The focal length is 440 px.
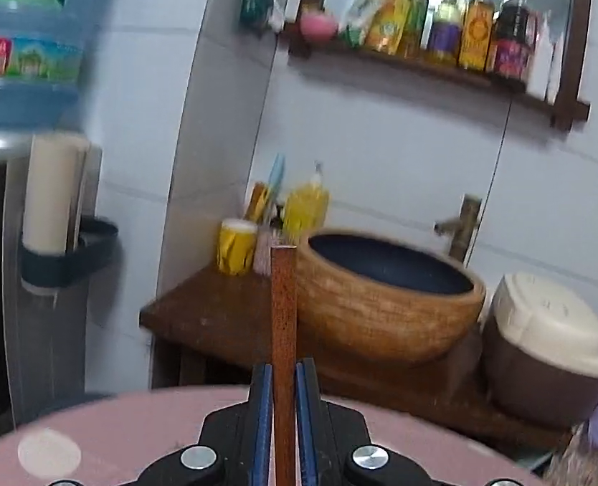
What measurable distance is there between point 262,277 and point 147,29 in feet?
1.931

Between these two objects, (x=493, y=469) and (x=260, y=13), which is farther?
(x=260, y=13)

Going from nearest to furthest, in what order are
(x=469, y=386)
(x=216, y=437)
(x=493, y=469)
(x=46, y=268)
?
1. (x=216, y=437)
2. (x=493, y=469)
3. (x=46, y=268)
4. (x=469, y=386)

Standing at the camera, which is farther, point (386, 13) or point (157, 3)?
point (386, 13)

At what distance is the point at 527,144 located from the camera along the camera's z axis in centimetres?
95.2

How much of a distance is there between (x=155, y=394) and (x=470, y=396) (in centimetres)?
50.3

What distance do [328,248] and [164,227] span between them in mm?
342

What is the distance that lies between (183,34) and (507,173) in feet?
2.589

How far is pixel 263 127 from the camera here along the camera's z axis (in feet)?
3.576

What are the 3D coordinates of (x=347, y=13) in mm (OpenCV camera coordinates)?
(115, -535, 921)

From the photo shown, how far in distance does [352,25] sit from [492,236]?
23.81 inches

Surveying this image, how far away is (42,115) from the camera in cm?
62.5

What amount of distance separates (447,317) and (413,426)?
19.3 centimetres

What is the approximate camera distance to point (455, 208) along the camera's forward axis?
1.028 metres

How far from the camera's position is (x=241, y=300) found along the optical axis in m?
0.864

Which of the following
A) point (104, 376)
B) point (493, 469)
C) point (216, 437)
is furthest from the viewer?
point (104, 376)

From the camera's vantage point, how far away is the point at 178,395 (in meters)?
0.530

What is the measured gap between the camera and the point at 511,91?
849mm

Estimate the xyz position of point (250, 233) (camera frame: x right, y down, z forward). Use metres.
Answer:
(-0.109, -0.022, 0.985)

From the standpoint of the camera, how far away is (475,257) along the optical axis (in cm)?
104.2

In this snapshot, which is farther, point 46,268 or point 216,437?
point 46,268

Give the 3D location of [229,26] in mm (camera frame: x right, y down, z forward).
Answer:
(-130, -412, 758)

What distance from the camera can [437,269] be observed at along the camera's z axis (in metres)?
0.934
